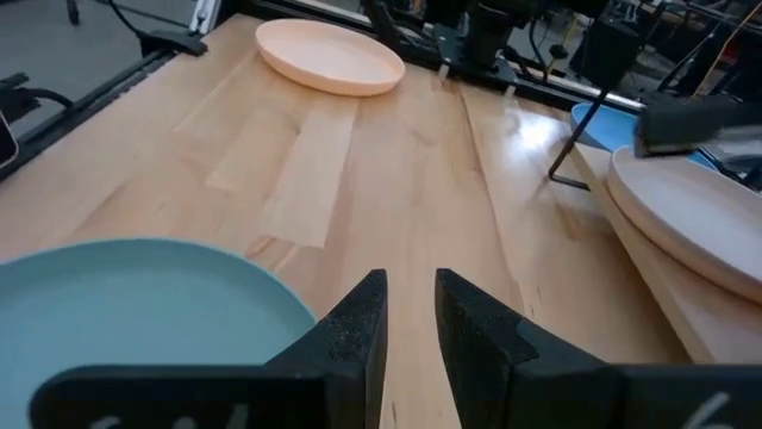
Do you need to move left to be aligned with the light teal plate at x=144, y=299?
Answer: yes
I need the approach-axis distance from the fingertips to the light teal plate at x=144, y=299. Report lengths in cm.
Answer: 7.3 centimetres
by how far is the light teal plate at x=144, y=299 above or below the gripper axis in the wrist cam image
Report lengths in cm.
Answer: down by 5.3 centimetres
